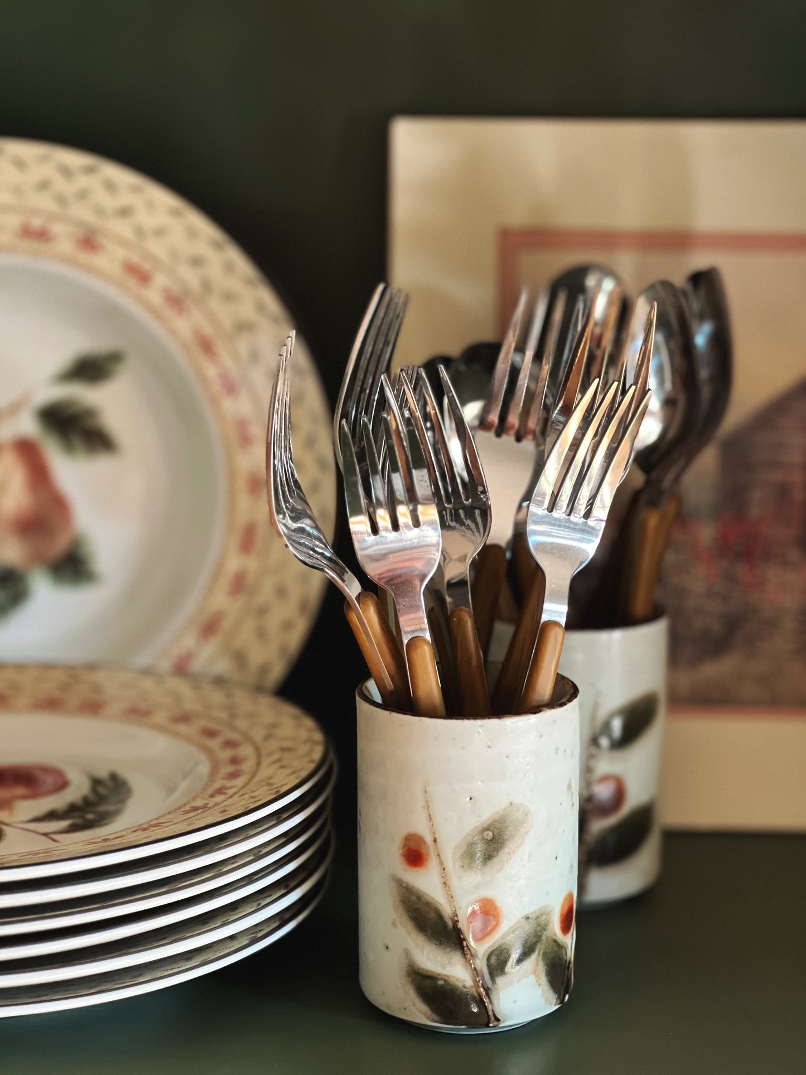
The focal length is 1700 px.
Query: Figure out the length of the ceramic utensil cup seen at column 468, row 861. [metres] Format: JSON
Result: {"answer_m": 0.099}
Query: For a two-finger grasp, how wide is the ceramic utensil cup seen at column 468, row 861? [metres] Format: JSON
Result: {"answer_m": 0.070}
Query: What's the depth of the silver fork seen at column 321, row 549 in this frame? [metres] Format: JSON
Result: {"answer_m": 0.556}
